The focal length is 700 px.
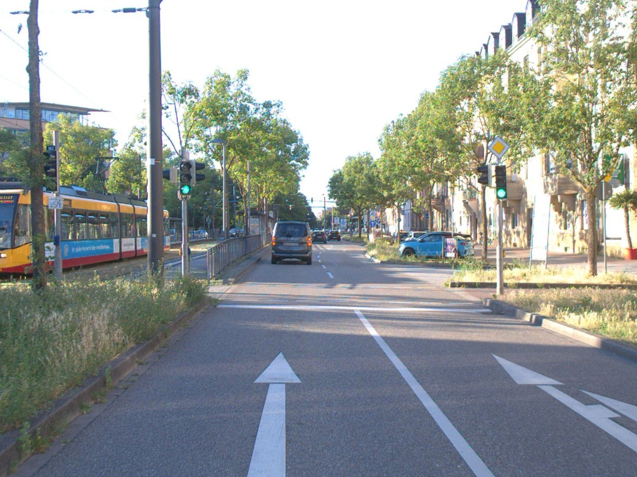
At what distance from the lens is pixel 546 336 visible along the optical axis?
35.7 feet

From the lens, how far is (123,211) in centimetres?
3631

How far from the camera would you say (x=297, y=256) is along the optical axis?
31.1 metres

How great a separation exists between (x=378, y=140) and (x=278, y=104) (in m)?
14.8

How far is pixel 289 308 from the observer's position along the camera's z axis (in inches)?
558

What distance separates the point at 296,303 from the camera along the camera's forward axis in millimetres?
15190

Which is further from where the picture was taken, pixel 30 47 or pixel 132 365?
pixel 30 47

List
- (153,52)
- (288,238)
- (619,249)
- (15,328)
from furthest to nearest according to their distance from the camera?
(619,249)
(288,238)
(153,52)
(15,328)

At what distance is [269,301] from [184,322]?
4371 mm

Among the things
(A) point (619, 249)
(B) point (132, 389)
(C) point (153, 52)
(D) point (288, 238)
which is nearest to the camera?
(B) point (132, 389)

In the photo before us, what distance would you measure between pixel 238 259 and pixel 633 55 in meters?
17.4

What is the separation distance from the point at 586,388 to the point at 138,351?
16.2 ft

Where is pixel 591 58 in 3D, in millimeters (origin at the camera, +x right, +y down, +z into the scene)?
(7391, -4658, 19005)

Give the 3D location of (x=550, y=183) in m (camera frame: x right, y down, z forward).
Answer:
(15.00, -3.40, 45.37)

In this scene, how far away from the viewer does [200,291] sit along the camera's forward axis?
13.2m

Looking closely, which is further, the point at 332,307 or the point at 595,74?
the point at 595,74

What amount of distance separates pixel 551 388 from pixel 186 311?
669 centimetres

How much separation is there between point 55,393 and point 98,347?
8.28 feet

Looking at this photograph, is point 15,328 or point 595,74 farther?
point 595,74

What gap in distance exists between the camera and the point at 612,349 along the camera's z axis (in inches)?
376

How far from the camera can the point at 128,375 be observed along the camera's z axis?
7335 mm

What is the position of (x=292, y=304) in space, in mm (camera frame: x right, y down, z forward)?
(-552, 1339, 15039)

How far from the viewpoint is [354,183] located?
240 ft
